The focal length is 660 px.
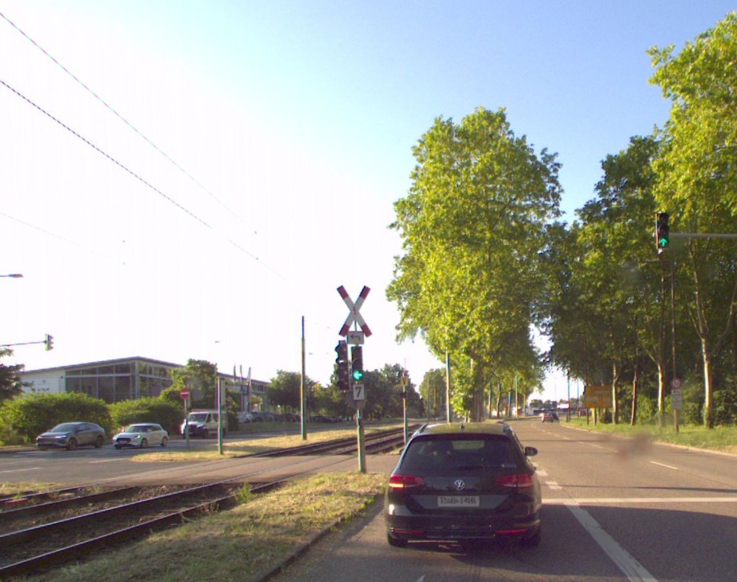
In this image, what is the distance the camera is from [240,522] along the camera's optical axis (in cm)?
857

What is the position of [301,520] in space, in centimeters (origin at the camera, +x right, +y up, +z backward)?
(-85, -299, -856)

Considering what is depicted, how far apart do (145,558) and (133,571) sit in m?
0.64

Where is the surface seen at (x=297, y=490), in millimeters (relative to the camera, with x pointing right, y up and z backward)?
(-1285, -3713, -12321)

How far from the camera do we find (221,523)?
344 inches

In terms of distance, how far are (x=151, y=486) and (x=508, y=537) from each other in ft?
39.0

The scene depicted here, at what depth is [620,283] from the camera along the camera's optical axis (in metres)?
43.5

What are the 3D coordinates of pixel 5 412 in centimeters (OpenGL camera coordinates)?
(-2556, -902, -5137)

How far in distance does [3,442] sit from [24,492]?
33.8m

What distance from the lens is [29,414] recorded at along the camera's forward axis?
49.3 m

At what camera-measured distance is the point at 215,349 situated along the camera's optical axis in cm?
7463

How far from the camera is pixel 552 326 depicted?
69329 millimetres

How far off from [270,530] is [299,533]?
35 cm

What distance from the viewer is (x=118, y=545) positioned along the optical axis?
8728mm

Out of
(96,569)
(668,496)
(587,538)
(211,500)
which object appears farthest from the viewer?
(211,500)

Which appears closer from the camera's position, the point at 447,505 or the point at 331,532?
the point at 447,505

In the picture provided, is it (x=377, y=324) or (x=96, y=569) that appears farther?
(x=377, y=324)

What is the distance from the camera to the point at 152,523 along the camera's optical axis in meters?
9.81

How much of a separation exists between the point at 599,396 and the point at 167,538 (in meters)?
61.7

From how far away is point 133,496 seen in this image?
15.2 meters

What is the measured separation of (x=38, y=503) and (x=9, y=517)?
2.51m

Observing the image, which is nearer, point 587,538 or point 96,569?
point 96,569

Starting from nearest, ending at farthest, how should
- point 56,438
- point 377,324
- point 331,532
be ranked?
point 331,532
point 377,324
point 56,438
